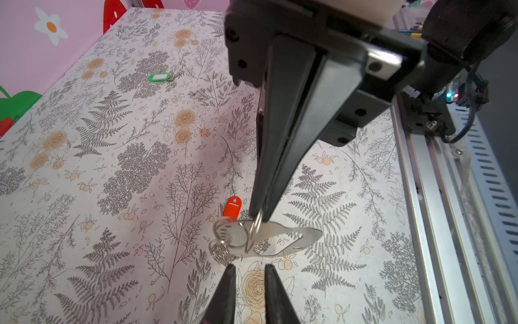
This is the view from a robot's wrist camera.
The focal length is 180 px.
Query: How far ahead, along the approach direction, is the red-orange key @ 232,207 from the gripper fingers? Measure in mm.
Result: approximately 149 mm
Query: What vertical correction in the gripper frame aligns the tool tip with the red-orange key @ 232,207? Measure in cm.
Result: 7.4 cm down
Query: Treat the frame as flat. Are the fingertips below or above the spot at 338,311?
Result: above
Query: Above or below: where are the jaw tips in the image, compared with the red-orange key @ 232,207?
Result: below
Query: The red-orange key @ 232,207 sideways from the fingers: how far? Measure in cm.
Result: 2.4 cm left
